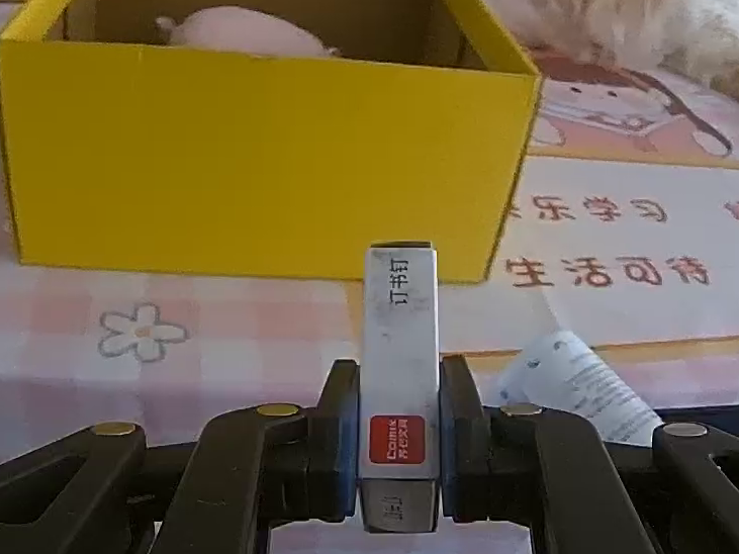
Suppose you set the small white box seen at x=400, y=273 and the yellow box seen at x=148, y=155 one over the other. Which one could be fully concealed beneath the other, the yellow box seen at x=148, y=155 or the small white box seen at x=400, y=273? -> The small white box
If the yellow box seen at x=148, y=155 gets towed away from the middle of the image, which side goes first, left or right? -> Left
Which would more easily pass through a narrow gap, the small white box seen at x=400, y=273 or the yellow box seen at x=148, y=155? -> The small white box
